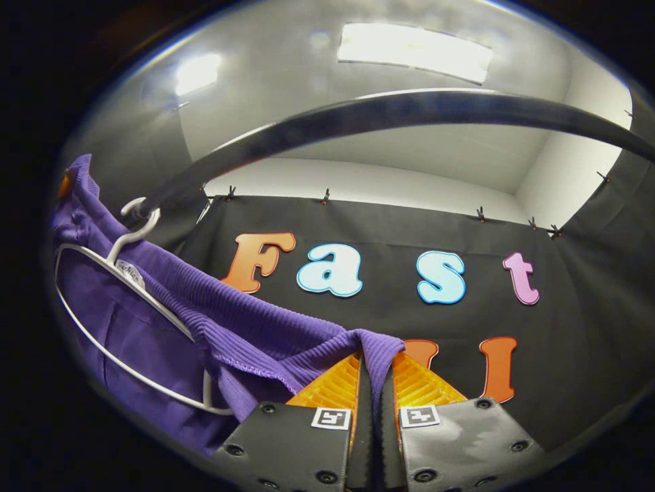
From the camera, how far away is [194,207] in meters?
1.080

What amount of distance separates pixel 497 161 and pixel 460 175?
1.315ft

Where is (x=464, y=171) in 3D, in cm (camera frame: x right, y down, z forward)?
(119.8, -79.4, 159.0)

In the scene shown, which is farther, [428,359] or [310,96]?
[310,96]

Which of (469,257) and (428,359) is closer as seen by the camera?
(428,359)

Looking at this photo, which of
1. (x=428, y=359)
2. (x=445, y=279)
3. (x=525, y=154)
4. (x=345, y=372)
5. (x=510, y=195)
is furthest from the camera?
(x=510, y=195)

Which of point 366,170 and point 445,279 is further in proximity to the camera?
point 366,170

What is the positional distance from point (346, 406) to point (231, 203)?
122.0 cm

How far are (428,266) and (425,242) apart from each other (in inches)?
4.56

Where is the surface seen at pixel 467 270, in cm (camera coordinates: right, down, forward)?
(44.7, 9.2, 59.8)

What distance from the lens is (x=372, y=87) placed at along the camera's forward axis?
3.803 ft

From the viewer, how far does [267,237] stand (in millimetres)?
850

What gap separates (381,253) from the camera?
703mm

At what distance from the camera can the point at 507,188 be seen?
5.011ft

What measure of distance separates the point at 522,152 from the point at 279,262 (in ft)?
6.975

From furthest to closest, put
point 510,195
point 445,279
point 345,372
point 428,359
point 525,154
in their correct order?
point 510,195
point 525,154
point 445,279
point 428,359
point 345,372

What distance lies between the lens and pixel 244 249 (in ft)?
2.712

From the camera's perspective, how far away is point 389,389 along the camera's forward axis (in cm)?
7.6

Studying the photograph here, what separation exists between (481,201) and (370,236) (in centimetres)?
134.2

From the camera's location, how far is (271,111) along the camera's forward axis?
4.970ft

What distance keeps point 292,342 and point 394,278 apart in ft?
1.777

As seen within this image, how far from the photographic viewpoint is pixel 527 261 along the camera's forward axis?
1.856 ft

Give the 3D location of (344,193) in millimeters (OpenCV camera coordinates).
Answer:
(109, -418, 1502)
